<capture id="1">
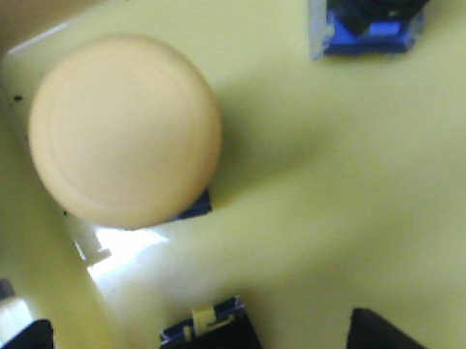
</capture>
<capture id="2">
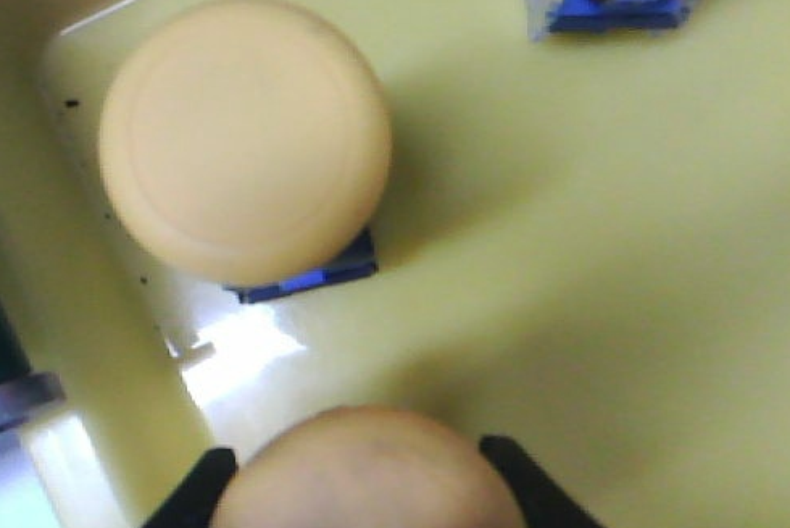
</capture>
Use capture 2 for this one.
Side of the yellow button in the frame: left.
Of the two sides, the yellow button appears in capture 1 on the left.
